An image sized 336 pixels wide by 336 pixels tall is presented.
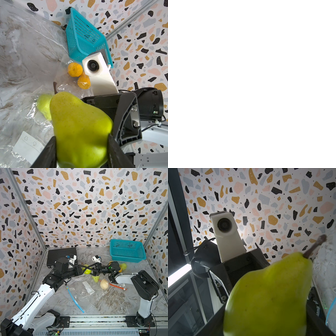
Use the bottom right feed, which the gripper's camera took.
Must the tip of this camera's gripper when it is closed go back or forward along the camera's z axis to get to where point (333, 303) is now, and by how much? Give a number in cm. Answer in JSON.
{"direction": "forward", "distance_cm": 20.0}

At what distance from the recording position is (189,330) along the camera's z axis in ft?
10.973

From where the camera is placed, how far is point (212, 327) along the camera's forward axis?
7.8cm

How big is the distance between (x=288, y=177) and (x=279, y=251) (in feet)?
1.317

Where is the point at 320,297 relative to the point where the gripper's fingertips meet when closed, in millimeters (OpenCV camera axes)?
(286, 135, 279)

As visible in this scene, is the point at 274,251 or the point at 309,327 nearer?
the point at 309,327

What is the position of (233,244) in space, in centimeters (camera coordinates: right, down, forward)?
(-3.1, -1.3, 16.8)

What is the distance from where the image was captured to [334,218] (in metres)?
0.451

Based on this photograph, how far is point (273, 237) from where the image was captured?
24.57 inches

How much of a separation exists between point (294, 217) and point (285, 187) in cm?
15.6

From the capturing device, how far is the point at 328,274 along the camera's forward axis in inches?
14.00

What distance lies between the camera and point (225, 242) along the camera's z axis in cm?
16.3

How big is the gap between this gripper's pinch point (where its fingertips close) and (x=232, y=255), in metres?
0.100

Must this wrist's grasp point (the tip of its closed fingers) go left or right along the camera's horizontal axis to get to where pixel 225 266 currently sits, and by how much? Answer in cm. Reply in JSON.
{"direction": "left", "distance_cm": 5.7}

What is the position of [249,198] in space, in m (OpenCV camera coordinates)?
(-0.011, -0.298, 0.569)

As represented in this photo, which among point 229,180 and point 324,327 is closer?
point 324,327

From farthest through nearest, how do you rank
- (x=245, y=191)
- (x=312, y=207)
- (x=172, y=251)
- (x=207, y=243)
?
(x=172, y=251)
(x=245, y=191)
(x=312, y=207)
(x=207, y=243)

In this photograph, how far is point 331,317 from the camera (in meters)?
0.290

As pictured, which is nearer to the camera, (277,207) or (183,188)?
(277,207)

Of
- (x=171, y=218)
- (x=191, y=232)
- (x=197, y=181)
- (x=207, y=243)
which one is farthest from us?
(x=171, y=218)

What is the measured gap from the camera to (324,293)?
1.158 ft

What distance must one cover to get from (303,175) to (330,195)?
16.7 centimetres

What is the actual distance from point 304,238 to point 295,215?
0.146 metres

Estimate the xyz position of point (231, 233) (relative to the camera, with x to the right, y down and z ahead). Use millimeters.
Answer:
(-32, -29, 160)

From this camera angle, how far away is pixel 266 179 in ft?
1.615

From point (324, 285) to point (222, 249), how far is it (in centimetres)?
43.5

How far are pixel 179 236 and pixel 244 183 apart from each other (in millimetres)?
1883
